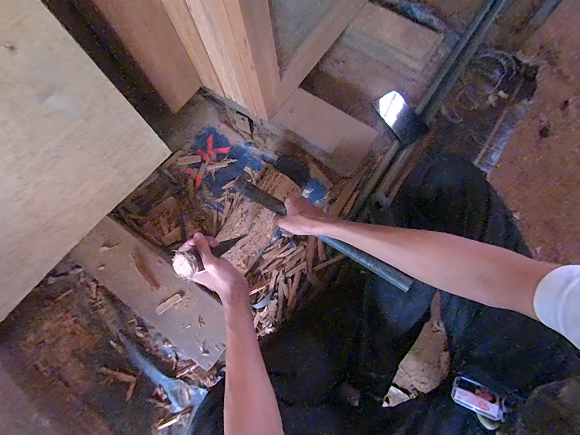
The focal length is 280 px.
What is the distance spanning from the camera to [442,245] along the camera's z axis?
36.4 cm

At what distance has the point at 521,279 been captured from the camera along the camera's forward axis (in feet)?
1.01

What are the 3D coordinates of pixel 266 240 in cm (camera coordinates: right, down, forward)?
(-5.6, 5.6, 65.5)

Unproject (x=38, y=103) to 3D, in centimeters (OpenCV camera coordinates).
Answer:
(-38.1, -17.2, 41.7)

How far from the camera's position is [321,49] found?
0.72m

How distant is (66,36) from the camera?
0.40 metres

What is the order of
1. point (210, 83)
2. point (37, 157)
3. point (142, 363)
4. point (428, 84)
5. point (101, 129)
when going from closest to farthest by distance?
point (37, 157)
point (101, 129)
point (142, 363)
point (210, 83)
point (428, 84)

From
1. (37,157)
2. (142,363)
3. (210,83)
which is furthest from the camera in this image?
(210,83)

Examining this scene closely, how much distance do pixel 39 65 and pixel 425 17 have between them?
3.190ft

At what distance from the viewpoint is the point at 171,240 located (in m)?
0.68

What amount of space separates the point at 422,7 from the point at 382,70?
0.25 m

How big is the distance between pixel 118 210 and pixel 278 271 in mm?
418

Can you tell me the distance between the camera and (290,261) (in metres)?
0.64

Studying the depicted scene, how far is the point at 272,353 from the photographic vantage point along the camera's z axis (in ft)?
1.75

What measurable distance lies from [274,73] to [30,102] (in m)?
0.42

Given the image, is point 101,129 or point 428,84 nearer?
point 101,129

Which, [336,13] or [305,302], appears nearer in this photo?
[305,302]

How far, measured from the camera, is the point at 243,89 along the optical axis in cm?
62.1

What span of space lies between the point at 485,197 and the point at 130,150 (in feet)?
2.27

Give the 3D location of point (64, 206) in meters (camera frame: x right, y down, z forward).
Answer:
(-0.452, -0.023, 0.552)

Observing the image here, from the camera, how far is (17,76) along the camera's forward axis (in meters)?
0.38

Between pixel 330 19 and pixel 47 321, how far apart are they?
992 millimetres

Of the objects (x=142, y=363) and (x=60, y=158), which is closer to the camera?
(x=60, y=158)
